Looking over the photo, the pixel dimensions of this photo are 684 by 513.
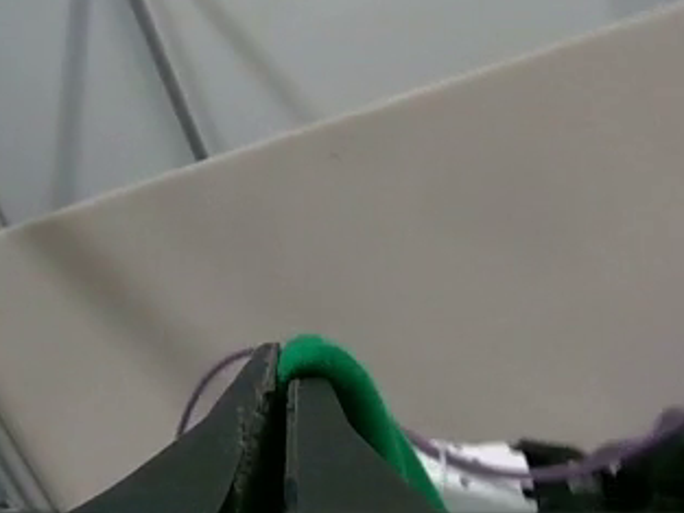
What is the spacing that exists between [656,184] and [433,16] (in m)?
1.24

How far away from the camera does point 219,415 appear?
0.11m

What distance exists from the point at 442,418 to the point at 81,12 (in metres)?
1.26

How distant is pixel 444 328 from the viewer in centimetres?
86.0

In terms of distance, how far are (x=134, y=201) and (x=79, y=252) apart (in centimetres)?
7.6

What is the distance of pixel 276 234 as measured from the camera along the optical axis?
808 mm

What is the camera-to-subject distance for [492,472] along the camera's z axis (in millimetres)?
568

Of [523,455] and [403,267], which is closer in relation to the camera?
[523,455]

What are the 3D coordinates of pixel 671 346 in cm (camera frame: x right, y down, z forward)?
(33.6, 9.1, 87.9)

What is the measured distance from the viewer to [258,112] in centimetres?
203.0

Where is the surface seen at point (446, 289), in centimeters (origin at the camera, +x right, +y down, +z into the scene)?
(10.2, 3.2, 84.1)

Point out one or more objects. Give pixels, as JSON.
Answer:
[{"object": "green t-shirt", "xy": [342, 387]}]

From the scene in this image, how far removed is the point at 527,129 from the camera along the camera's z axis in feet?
2.53

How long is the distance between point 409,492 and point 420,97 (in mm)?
694

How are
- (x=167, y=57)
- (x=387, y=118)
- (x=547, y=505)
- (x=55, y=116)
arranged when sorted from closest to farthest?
(x=547, y=505) → (x=387, y=118) → (x=55, y=116) → (x=167, y=57)

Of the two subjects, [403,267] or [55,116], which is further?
[55,116]

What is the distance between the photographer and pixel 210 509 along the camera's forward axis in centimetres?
7.8

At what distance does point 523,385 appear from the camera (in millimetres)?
894
